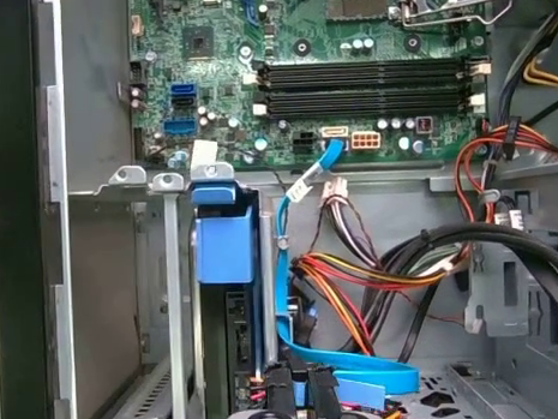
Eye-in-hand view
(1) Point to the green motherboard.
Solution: <301, 29>
